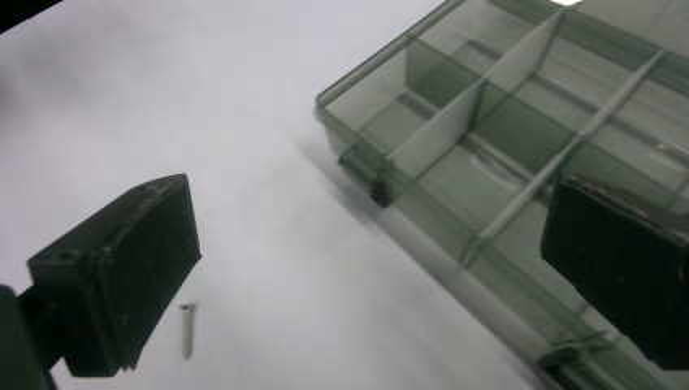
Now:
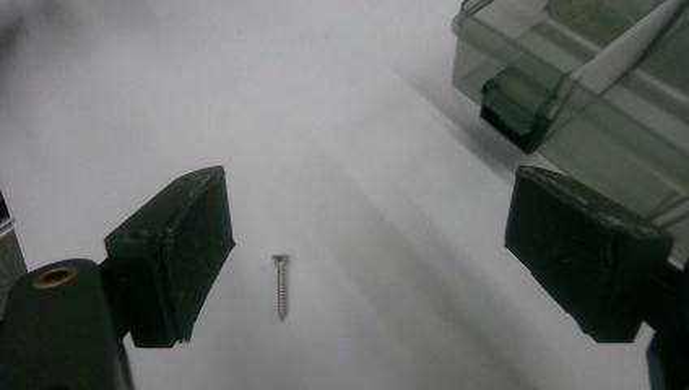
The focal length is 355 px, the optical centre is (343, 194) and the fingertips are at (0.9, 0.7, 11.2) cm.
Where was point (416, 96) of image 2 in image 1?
[304, 161]
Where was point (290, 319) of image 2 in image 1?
[193, 359]
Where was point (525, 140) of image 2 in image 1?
[377, 199]
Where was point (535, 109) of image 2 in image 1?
[372, 179]
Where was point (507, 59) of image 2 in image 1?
[350, 142]
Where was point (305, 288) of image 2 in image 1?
[208, 330]
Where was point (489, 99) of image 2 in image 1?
[345, 170]
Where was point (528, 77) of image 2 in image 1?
[362, 156]
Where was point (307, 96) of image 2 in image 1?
[216, 163]
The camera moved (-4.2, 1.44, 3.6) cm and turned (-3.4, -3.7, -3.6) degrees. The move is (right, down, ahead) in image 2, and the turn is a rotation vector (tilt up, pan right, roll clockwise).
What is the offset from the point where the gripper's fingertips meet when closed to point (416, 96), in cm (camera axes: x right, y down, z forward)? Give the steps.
Same point in image 1: (304, 161)
Lens distortion: small
With the camera's turn undone = (304, 161) rotated by (3.4, 3.7, 3.6) degrees = (330, 138)
Shift in x = 330 - 416 = -86 px
Pixels from centre = 330 - 343 = -13 px
Depth = (focal length · move right - pixels from centre · move ahead) / shift = (355 · (-4.2) - (-13) · 3.6) / (-86) = (-1491 - (-46.8)) / (-86) = -1444.2 / (-86) = 16.8 cm
Right of the camera = (x - centre x) · depth / focal length = (416 - 343) · 16.8 / 355 = 3.5 cm
Down from the camera = (y - centre y) · depth / focal length = (96 - 194) · 16.8 / 355 = -4.6 cm
Offset = (right, down, depth) - fingertips = (3.5, -4.6, 16.8) - (0.9, 0.7, 11.2) = (2.6, -5.3, 5.6) cm
Between the fingers? no
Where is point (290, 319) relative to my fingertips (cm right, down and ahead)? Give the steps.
Same point in image 1: (193, 359)
Lens distortion: small
With the camera's turn undone = (193, 359) rotated by (3.4, 3.7, 3.6) degrees = (214, 322)
Shift in x = 214 - 290 = -76 px
Pixels from centre = 214 - 343 = -129 px
Depth = (focal length · move right - pixels from centre · move ahead) / shift = (355 · (-4.2) - (-129) · 3.6) / (-76) = (-1491 - (-464.4)) / (-76) = -1026.6 / (-76) = 13.5 cm
Right of the camera = (x - centre x) · depth / focal length = (290 - 343) · 13.5 / 355 = -2.0 cm
Down from the camera = (y - centre y) · depth / focal length = (319 - 194) · 13.5 / 355 = 4.8 cm
Offset = (right, down, depth) - fingertips = (-2.0, 4.8, 13.5) - (0.9, 0.7, 11.2) = (-2.9, 4.1, 2.3) cm
Between the fingers? no
